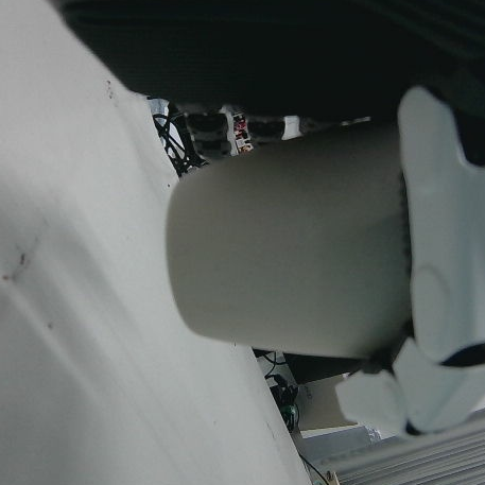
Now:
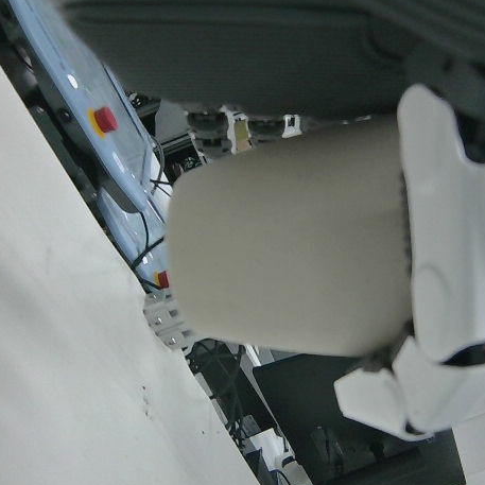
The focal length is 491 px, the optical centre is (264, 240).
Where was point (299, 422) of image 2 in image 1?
hidden
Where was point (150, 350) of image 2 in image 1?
hidden
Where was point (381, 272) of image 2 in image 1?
moved
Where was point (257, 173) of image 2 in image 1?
moved
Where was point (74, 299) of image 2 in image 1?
out of view
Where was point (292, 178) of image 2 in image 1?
moved
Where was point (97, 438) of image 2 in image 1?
[59, 54]
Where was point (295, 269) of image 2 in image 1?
moved
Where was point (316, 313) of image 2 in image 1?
moved
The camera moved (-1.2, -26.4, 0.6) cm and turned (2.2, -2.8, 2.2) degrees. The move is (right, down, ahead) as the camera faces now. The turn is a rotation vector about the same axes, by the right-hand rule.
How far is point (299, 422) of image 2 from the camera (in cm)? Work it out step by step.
In image 1: hidden, so can't triangulate
Depth by eye ≈ 95.8 cm
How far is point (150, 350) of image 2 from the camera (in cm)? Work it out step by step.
In image 1: hidden, so can't triangulate
Depth by eye ≈ 51.6 cm
